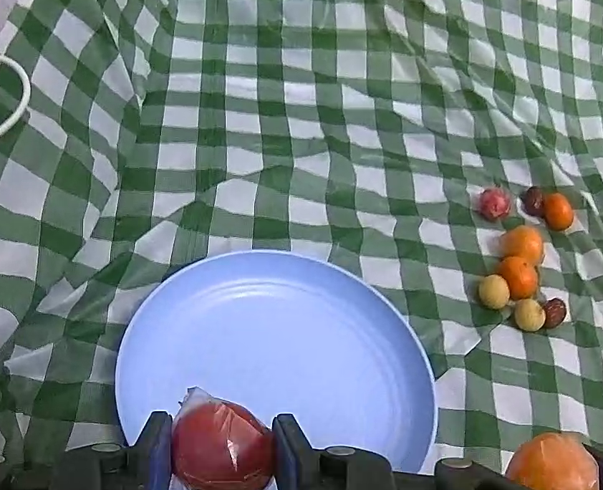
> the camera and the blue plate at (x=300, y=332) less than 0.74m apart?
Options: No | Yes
Yes
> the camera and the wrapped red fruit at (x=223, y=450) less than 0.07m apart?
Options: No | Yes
No
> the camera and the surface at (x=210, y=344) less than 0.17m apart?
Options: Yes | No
No
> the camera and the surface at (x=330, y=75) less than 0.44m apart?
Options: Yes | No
No
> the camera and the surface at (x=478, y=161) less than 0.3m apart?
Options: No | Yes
No
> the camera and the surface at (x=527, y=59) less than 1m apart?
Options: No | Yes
Yes
